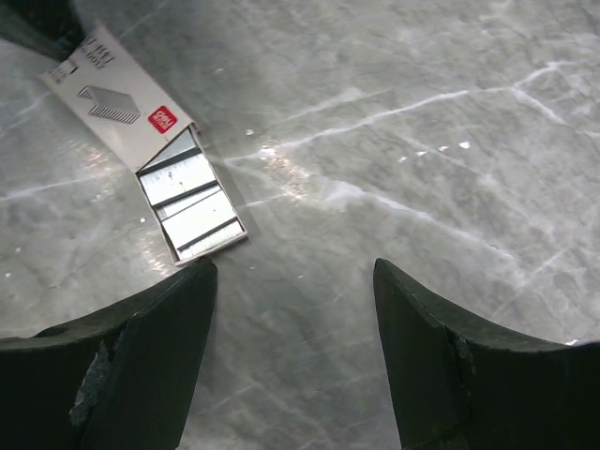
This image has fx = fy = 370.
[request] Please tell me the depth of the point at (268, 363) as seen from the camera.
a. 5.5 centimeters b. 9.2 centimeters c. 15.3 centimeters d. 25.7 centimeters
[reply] c.
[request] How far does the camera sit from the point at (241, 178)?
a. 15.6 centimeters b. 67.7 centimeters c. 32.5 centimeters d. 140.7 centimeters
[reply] a.
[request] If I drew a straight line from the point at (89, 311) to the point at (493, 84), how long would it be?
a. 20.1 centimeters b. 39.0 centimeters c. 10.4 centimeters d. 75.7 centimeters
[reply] a.
